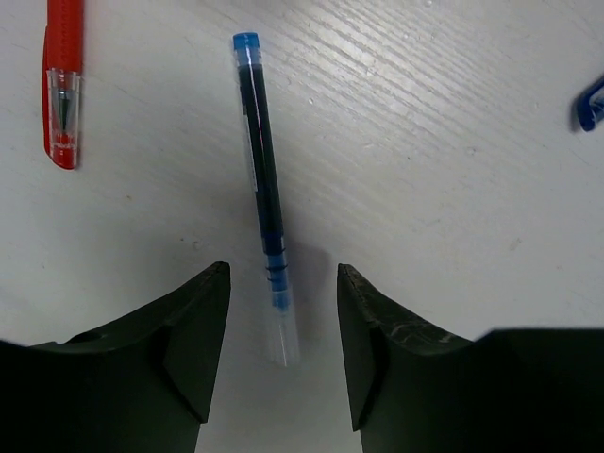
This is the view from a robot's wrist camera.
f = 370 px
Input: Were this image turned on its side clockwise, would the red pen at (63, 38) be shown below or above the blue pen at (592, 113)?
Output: above
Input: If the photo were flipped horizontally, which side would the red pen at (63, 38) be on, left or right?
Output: right
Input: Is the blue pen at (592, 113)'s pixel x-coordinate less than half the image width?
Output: no
